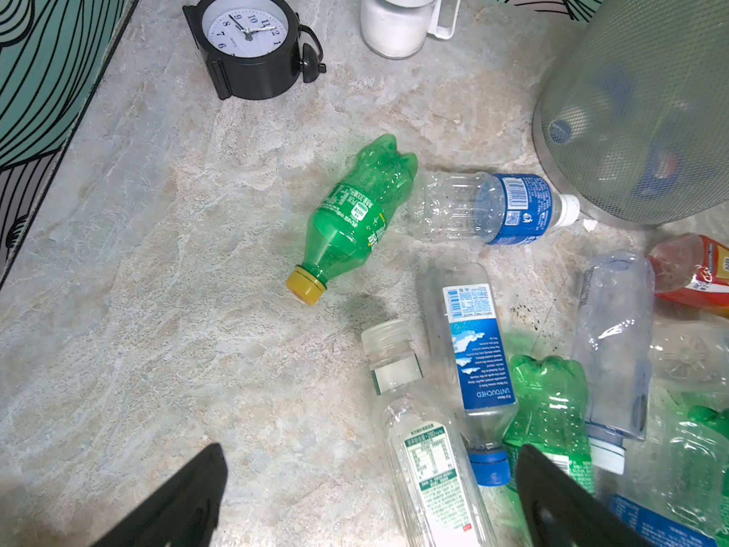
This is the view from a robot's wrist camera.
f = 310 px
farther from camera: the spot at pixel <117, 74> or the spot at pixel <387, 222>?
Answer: It's the spot at pixel <117, 74>.
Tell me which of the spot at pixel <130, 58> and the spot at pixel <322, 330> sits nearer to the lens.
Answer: The closer one is the spot at pixel <322, 330>.
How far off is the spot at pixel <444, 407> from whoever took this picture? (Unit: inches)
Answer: 8.9 inches.
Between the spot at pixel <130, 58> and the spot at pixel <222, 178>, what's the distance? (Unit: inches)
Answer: Roughly 6.8 inches.
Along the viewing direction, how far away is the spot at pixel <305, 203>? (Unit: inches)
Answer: Somewhere near 12.5 inches.
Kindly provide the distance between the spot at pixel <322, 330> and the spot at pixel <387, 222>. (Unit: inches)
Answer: ~4.3 inches
